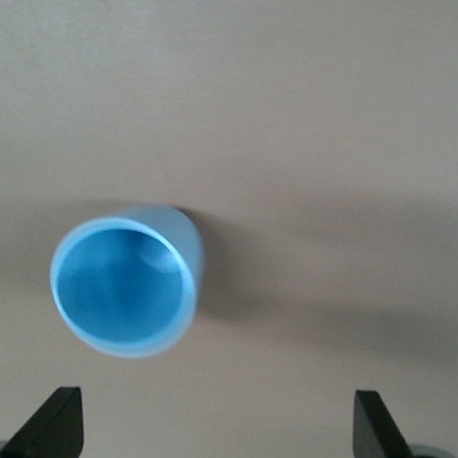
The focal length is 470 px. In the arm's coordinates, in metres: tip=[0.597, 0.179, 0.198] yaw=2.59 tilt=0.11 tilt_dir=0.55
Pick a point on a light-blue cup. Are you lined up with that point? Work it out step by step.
Light-blue cup: at (125, 272)
Going straight down, the gripper lands at: (249, 254)
Error right in the picture ≈ -0.089 m
Error up in the picture ≈ -0.006 m
Picture right, in the arm's axes = (cos(yaw), sin(yaw)) = (cos(2.59), sin(2.59)) = (-0.852, 0.524)
Picture up, in the arm's axes = (-sin(yaw), cos(yaw)) = (-0.524, -0.852)
Move = error right * picture right + error up * picture up = -0.089 * (-0.852, 0.524) + (-0.006) * (-0.524, -0.852) = (0.079, -0.042) m
New position = tip + move = (0.597, 0.179) + (0.079, -0.042) = (0.676, 0.137) m
Length of the move = sqrt(0.079^2 + (-0.042)^2) = 0.089 m
Lined up (within 0.02 m)? 0.089 >= 0.02, so no
